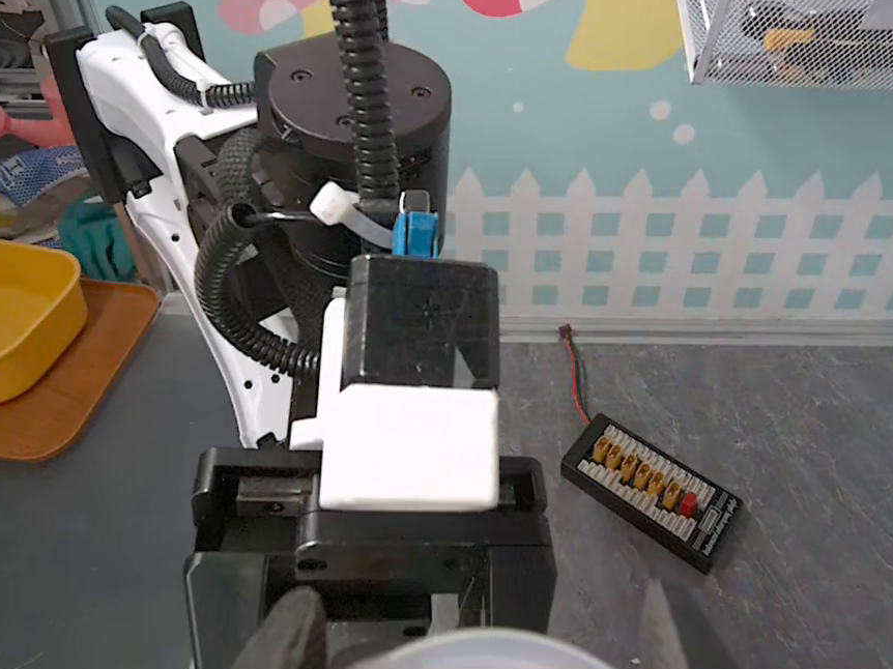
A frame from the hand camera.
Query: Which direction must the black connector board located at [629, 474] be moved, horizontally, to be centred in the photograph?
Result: left
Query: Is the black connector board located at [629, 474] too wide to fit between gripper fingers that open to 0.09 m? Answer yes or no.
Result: no
